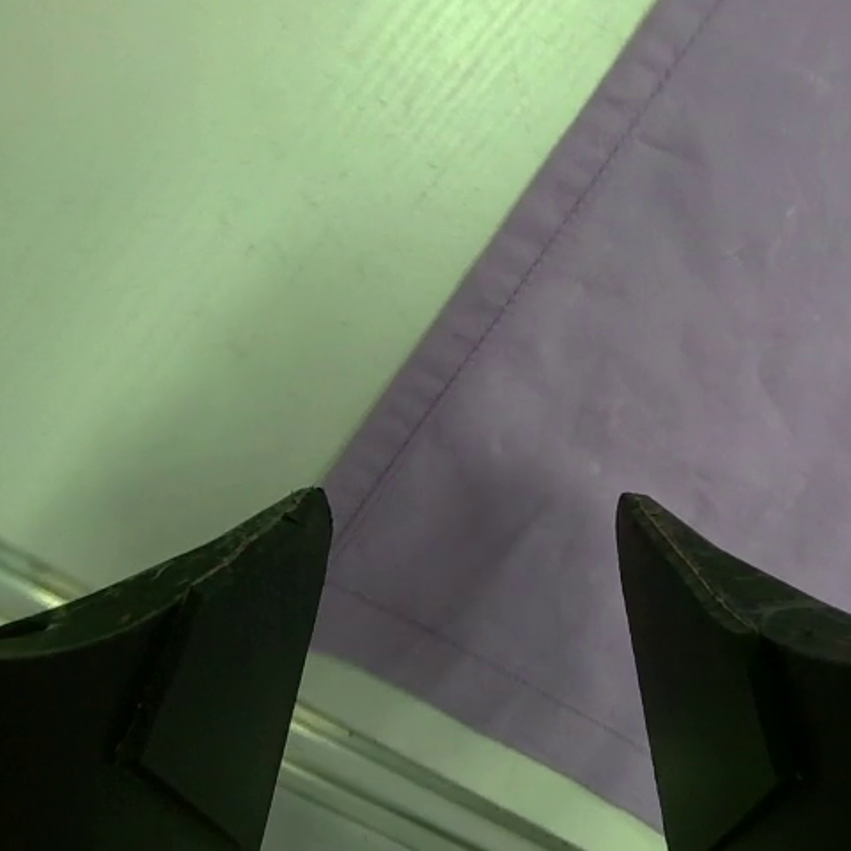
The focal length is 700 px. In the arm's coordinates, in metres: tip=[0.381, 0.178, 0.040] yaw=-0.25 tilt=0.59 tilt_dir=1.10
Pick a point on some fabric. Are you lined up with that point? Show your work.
Fabric: pixel (770, 305)
Where the gripper would land: (459, 465)
Gap right in the image ≈ 0.078 m
Gap up in the image ≈ 0.038 m
Image right, in the arm's axes = (cos(yaw), sin(yaw)) = (cos(-0.25), sin(-0.25)) = (0.969, -0.247)
Image up, in the arm's axes = (-sin(yaw), cos(yaw)) = (0.247, 0.969)
Move = gap right × image right + gap up × image up = 0.078 × (0.969, -0.247) + 0.038 × (0.247, 0.969) = (0.085, 0.018) m
Goal = tip + move = (0.381, 0.178) + (0.085, 0.018) = (0.466, 0.196) m
Length of the move = √(0.085² + 0.018²) = 0.087 m
Lined up (within 0.02 m)? 0.087 ≥ 0.02, so no
